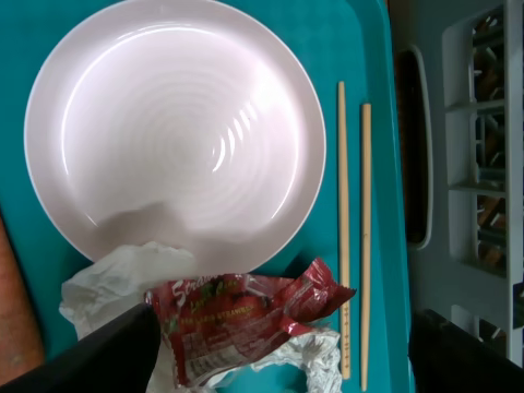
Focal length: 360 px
- To stop the shiny red snack wrapper from being pushed sideways into the carrot, which side of the shiny red snack wrapper should a stopper go on, left or right, as the camera sees it?
A) left
B) right
- A
- To place a caption next to the carrot inside the gap between the carrot and the gripper, should it sit to the right or left of the carrot?
A) right
B) left
- A
- Is the shiny red snack wrapper's center x pixel coordinate less than the white tissue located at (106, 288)'s?
A) yes
B) no
- B
